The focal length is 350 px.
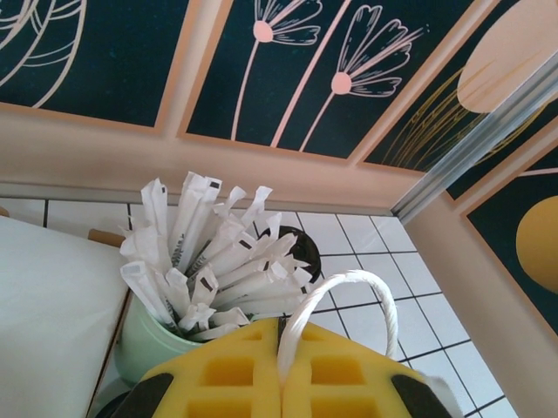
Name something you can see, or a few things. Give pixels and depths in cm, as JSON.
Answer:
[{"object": "coffee", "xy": [309, 251], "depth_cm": 43.4}, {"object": "pale green stick cup", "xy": [143, 335], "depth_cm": 28.6}]

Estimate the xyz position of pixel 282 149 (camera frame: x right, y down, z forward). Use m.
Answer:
(0.009, -0.102, 0.569)

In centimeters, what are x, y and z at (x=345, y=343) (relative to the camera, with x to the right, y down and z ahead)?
(1.5, 2.9, 7.6)

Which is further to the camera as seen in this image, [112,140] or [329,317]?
[329,317]

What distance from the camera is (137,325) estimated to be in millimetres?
289

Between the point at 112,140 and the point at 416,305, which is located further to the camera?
the point at 416,305

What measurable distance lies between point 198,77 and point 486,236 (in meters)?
0.64

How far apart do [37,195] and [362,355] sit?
0.51 meters

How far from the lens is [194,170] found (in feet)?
1.77

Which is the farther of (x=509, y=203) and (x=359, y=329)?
(x=509, y=203)

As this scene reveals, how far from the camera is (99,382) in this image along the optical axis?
0.33 meters

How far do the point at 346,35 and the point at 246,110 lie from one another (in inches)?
6.38

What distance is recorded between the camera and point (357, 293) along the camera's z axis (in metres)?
0.60

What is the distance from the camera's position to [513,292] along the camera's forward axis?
659mm

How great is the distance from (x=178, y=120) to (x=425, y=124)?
44.6 centimetres

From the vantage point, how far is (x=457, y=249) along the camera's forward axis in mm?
753

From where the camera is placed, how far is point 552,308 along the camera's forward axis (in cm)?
61.1

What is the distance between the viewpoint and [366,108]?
1.818 ft
